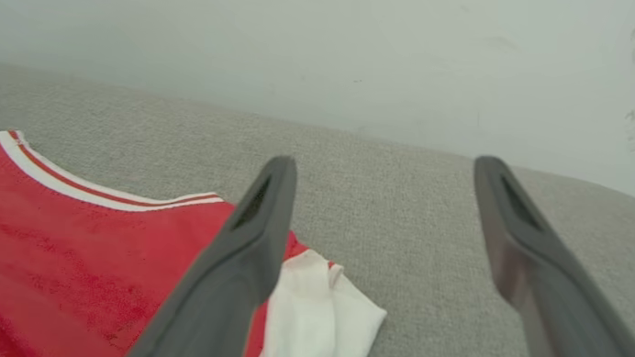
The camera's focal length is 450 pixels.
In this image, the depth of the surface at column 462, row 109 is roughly 562 mm.
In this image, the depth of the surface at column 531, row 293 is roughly 73 mm.
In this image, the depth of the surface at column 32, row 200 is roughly 267 mm.
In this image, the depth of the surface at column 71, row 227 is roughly 254 mm.
